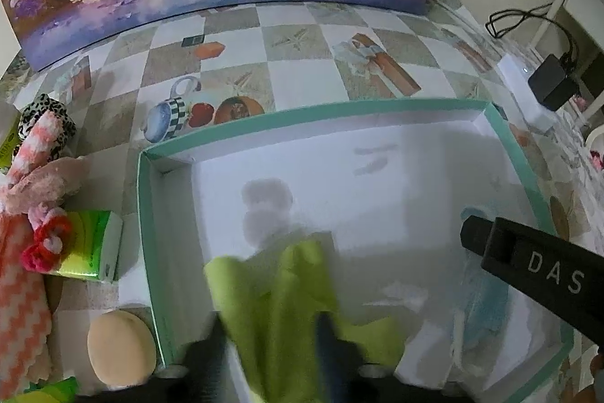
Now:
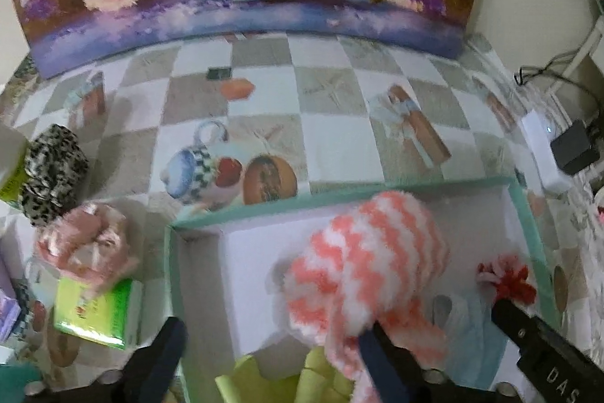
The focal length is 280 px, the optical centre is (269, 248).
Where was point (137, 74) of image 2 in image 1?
[120, 52]
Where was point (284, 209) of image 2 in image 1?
[251, 128]
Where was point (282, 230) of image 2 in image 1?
[251, 154]
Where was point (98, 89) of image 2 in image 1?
[84, 69]
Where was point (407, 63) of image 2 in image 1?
[373, 18]
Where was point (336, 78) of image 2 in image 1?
[301, 32]
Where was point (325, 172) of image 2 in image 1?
[291, 103]
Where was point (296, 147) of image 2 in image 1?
[264, 87]
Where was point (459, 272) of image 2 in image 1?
[442, 188]
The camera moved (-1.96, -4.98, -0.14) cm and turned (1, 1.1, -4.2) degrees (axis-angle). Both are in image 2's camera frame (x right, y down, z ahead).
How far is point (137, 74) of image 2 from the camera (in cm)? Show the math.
Same point in image 1: (120, 52)
Lens distortion: too large to triangulate
Depth by eye ≈ 23.6 cm
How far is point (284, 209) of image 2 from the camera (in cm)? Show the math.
Same point in image 1: (251, 128)
Lens distortion: too large to triangulate
Depth by eye ≈ 16.8 cm
